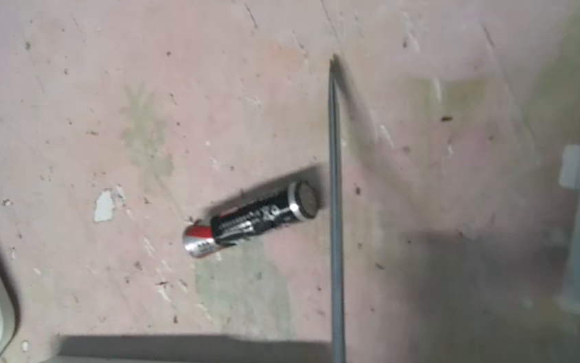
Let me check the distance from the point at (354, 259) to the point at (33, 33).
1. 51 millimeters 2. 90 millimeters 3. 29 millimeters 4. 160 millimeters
4.
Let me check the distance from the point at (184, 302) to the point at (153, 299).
14 millimeters
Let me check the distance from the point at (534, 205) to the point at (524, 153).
11 millimeters
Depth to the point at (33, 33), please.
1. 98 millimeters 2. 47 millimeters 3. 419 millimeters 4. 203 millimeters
4.
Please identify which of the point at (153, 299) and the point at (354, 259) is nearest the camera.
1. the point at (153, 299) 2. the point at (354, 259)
2.
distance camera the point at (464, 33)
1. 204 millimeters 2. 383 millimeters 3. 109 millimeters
3.
